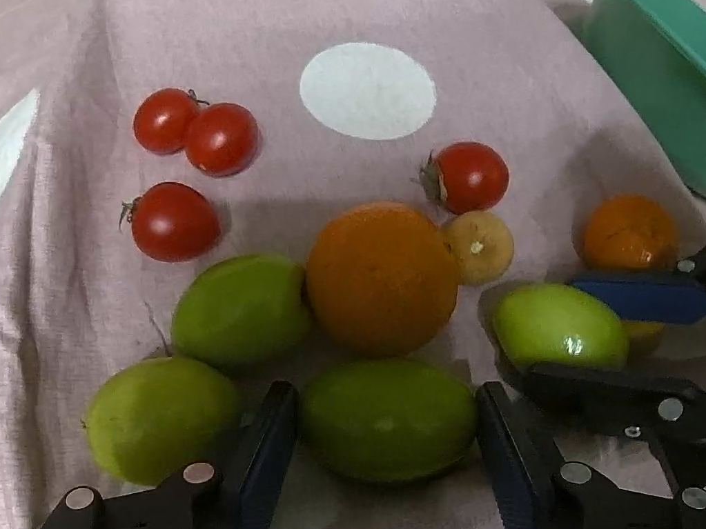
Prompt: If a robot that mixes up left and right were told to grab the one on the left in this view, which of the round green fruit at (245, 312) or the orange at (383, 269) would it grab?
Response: the orange

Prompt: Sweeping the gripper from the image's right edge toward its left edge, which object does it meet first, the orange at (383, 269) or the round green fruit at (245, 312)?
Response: the orange

